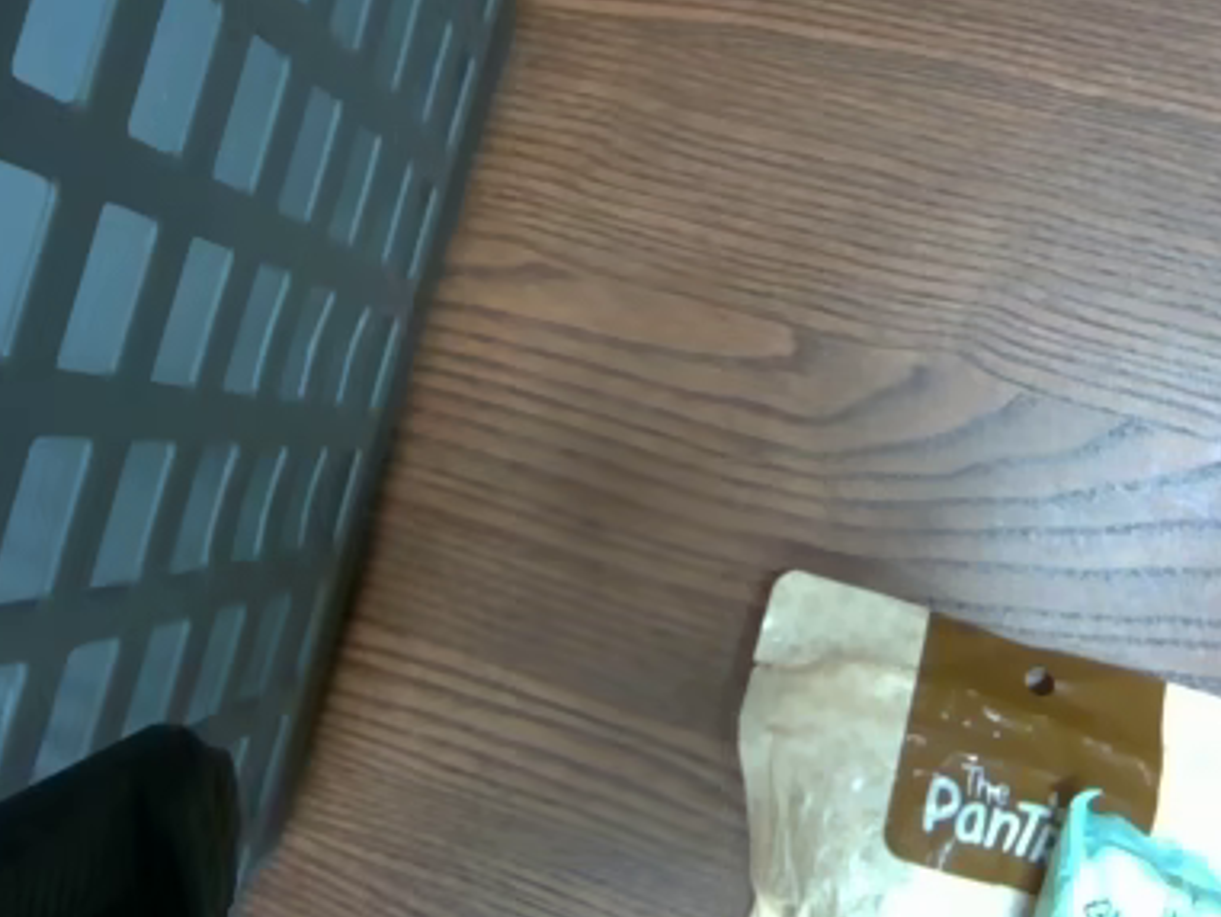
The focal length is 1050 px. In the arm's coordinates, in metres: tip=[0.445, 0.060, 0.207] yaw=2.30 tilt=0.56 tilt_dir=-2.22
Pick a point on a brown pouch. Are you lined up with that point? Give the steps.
Brown pouch: at (991, 803)
Where the gripper would land: (802, 611)
Offset right in the picture ~ 0.049 m
Offset up in the picture ~ -0.045 m
Picture right, in the arm's axes = (cos(yaw), sin(yaw)) = (cos(2.30), sin(2.30)) = (-0.666, 0.746)
Picture up, in the arm's axes = (-sin(yaw), cos(yaw)) = (-0.746, -0.666)
Move = offset right * picture right + offset up * picture up = 0.049 * (-0.666, 0.746) + (-0.045) * (-0.746, -0.666) = (0.001, 0.067) m
New position = tip + move = (0.445, 0.060) + (0.001, 0.067) = (0.446, 0.127) m
Length of the move = sqrt(0.001**2 + 0.067**2) = 0.067 m
Lined up (within 0.02 m)? 0.067 >= 0.02, so no
